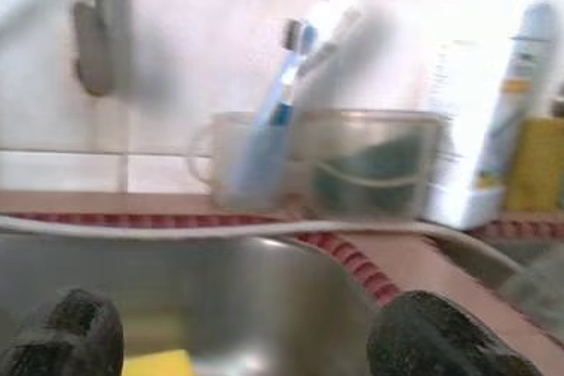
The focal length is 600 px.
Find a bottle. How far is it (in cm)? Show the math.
Location: (493, 51)
Opposite edges: (434, 70), (529, 98)
Size in pixels = √((529 − 434)² + (98 − 70)²) = 99 px
Physical size ≈ 8.2 cm
Distance from the camera = focal length × physical size ÷ size in pixels = 600 × 8.2 ÷ 99 = 49.7 cm
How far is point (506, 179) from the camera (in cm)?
58.0
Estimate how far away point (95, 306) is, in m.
0.10
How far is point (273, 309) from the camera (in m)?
0.51
